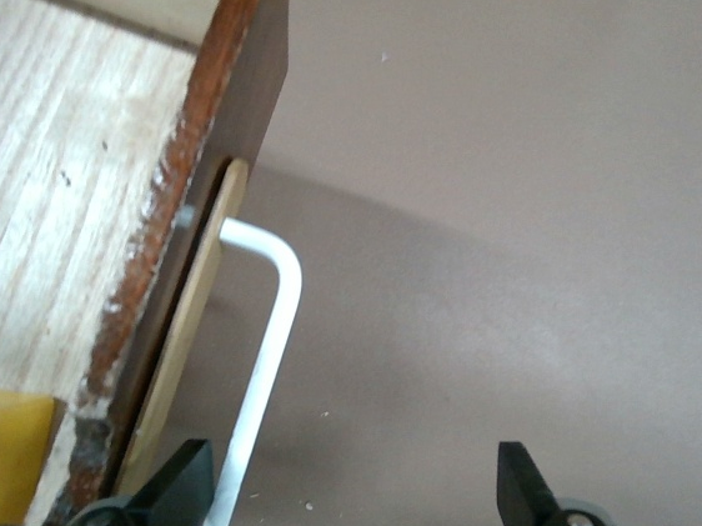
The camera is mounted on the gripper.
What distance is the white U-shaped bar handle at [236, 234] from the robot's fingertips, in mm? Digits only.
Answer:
87
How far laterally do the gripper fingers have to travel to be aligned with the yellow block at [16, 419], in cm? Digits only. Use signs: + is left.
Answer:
11.2
